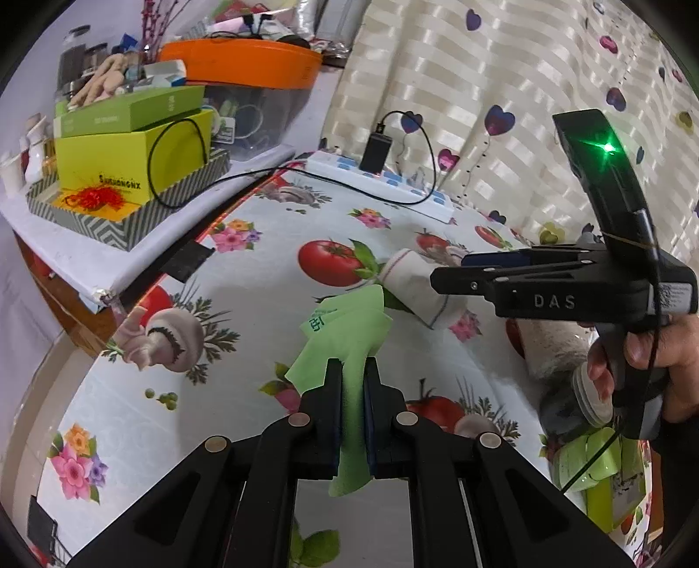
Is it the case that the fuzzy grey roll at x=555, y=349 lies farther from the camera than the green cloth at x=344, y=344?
yes

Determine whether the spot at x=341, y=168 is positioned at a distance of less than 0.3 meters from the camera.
no

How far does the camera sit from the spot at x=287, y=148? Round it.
0.49 meters

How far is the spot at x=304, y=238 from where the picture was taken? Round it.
0.28 meters

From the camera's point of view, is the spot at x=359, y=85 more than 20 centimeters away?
yes

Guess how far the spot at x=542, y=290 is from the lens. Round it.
0.10 meters

